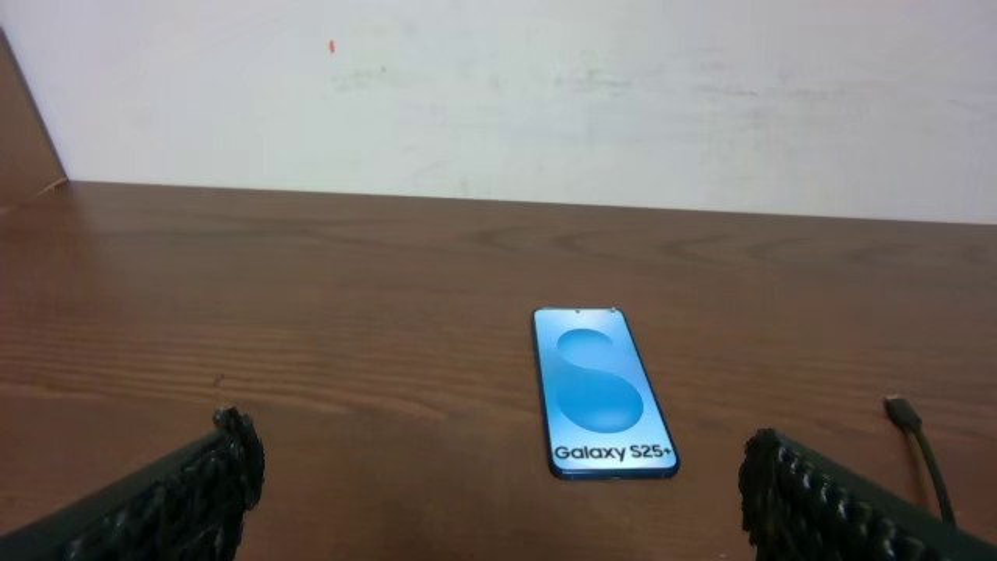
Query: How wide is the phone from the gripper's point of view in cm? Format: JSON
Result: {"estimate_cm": 7.4}
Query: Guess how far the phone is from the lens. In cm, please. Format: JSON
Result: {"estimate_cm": 29.6}
